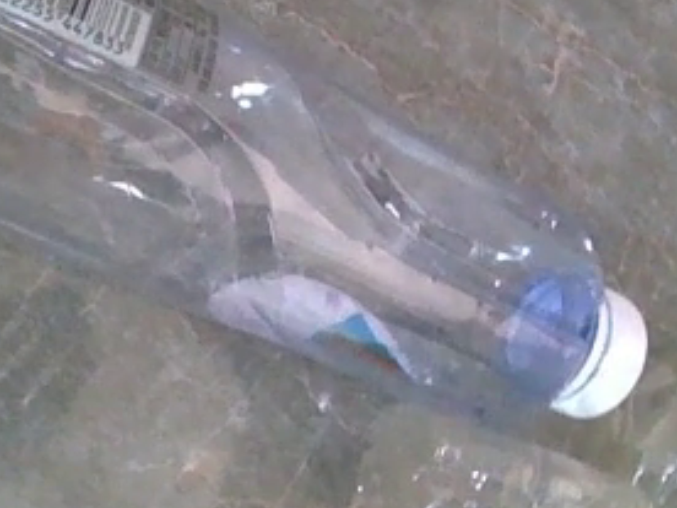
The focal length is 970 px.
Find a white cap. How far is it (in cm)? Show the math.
Location: (614, 361)
Edge pixels: (583, 418), (635, 308)
Span in the image = √((635 - 583)² + (418 - 308)²) = 122 px
True span ≈ 2.9 cm
Depth = focal length × true span / span in the image = 970 × 2.9 / 122 = 23.1 cm
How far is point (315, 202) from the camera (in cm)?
18.3
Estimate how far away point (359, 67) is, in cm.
24.2
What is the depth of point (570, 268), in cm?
22.7
